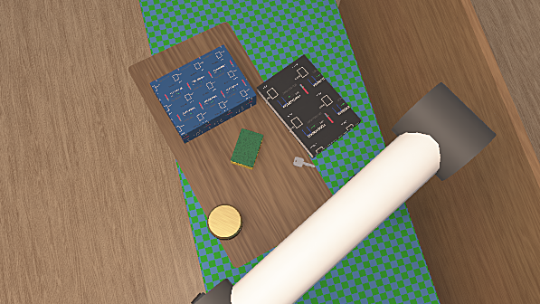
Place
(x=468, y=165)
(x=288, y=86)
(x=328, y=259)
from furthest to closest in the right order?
(x=288, y=86)
(x=468, y=165)
(x=328, y=259)

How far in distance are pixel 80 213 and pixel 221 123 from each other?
1126mm

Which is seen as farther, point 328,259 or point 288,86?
point 288,86

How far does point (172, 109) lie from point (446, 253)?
2.929 feet

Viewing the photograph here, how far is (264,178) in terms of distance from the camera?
115.7 cm

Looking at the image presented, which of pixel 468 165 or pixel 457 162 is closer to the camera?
pixel 457 162

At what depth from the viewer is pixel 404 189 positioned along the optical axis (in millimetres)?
600

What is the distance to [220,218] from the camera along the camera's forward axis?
3.565 ft

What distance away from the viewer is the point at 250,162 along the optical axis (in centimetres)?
114.1

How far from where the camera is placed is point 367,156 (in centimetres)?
118.8

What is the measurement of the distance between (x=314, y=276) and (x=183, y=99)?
0.691 meters

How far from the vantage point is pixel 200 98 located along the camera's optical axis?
115.5 centimetres

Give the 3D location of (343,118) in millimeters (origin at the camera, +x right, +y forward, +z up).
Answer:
(190, 1192, 87)

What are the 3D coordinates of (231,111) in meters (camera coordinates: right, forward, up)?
(-0.099, 1.165, 0.101)

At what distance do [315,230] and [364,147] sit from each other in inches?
25.15

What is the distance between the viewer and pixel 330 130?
3.870 feet

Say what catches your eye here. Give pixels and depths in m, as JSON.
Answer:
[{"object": "box", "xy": [203, 93], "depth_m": 1.159}, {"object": "can", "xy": [224, 222], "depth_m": 1.084}, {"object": "sponge", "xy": [247, 148], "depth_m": 1.152}, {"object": "book", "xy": [307, 106], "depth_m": 1.198}]

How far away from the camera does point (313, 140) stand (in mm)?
1169
